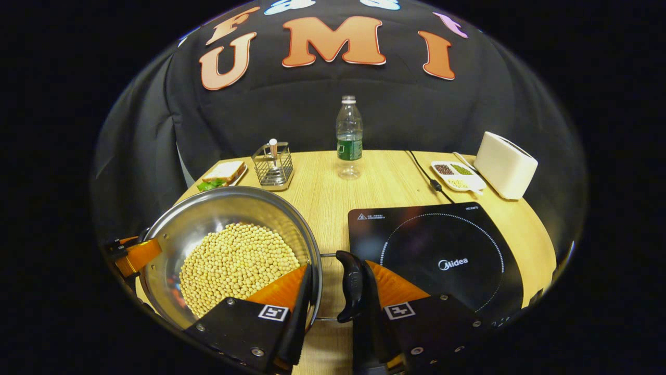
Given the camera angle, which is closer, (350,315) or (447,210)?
(350,315)

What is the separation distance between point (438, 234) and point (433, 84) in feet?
2.14

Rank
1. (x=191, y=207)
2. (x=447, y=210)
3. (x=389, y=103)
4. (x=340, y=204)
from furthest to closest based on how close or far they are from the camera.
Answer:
(x=389, y=103), (x=340, y=204), (x=447, y=210), (x=191, y=207)

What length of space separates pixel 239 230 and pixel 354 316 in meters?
0.22

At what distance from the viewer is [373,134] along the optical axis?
0.62 metres

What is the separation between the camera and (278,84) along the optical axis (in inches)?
18.59

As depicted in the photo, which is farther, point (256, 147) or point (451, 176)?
point (256, 147)

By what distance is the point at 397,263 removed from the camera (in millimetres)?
186

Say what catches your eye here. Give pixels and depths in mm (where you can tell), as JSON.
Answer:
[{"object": "wire holder", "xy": [273, 167]}, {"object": "plate", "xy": [240, 177], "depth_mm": 446}, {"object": "small divided dish", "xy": [458, 174], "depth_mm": 415}, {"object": "white toaster", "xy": [504, 164]}, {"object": "black cable", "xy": [426, 174]}, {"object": "steel pot", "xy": [229, 195], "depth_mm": 216}]

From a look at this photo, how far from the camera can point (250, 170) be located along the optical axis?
1.681 feet

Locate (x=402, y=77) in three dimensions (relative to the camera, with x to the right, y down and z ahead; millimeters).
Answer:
(259, -485, 443)

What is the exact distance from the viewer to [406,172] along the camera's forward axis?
459 millimetres

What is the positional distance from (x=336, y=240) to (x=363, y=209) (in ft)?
0.26

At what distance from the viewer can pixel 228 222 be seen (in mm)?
231

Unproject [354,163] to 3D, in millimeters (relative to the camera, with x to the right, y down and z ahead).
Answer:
(52, -81, 413)

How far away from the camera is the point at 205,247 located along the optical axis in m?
0.20

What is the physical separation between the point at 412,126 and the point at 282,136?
544 millimetres

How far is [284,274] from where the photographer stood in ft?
0.57
